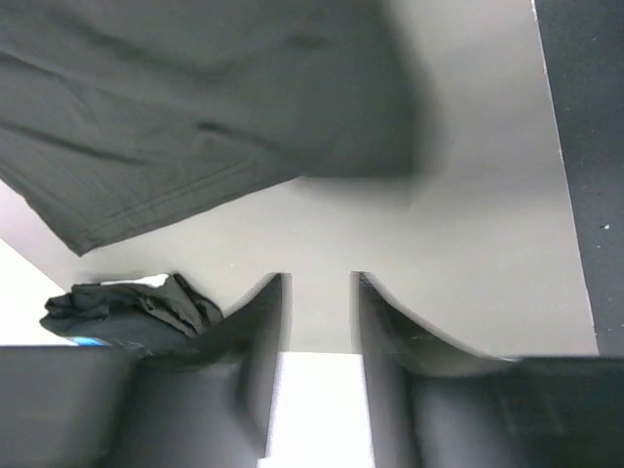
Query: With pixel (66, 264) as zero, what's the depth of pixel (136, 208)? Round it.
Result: -6 in
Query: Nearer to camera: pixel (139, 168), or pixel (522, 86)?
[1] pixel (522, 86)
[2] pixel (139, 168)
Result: [1] pixel (522, 86)
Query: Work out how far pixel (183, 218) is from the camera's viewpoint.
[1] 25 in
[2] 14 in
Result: [2] 14 in
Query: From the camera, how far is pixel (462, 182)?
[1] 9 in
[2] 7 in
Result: [1] 9 in
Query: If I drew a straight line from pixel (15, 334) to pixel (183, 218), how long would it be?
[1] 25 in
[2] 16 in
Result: [2] 16 in
